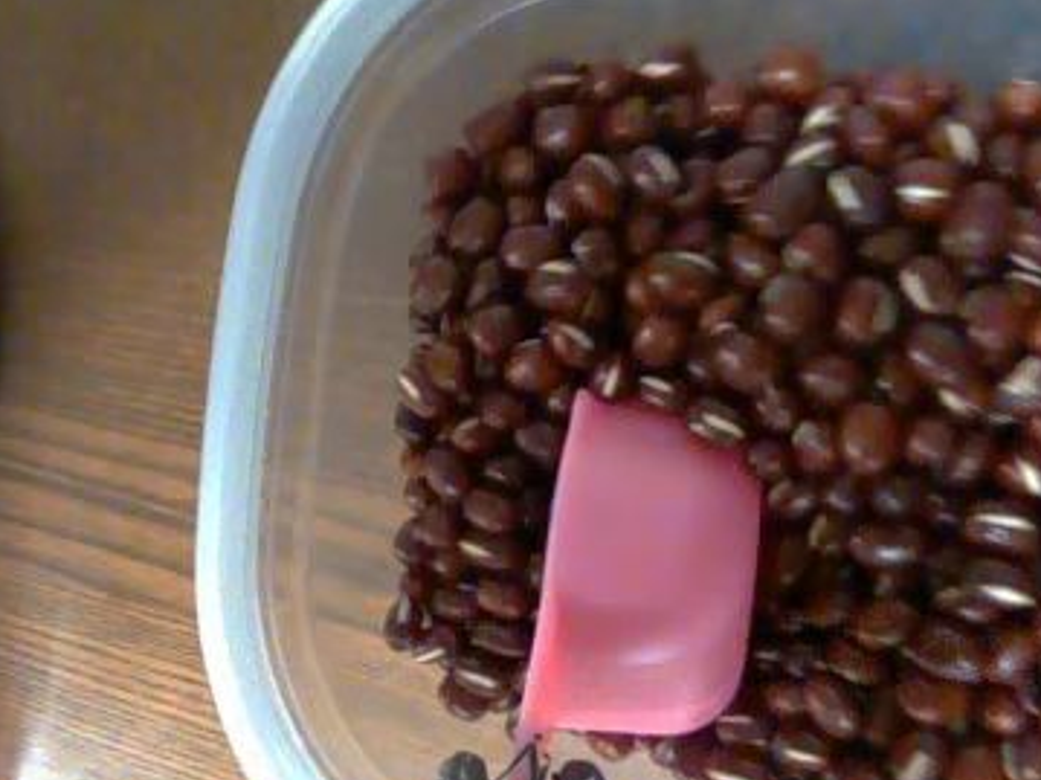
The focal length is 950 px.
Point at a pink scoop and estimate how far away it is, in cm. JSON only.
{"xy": [653, 523], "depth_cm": 10.8}
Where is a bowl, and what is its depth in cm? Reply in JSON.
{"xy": [384, 114], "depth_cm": 10.9}
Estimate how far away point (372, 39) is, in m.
0.103
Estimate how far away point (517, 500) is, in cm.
12.3
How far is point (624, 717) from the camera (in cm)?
10.7
